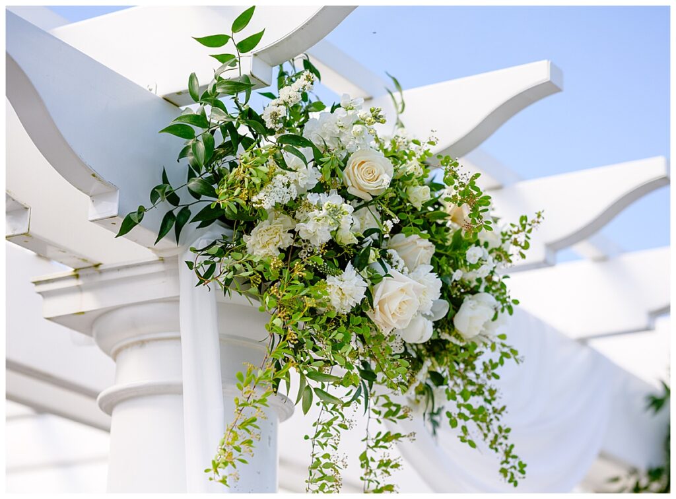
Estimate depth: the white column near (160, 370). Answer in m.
1.83
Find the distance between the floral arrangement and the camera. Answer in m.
1.66
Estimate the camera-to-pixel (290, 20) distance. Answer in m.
1.69
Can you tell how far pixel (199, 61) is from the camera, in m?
1.78
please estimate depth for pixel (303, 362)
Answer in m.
1.58
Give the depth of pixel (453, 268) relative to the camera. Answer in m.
1.84
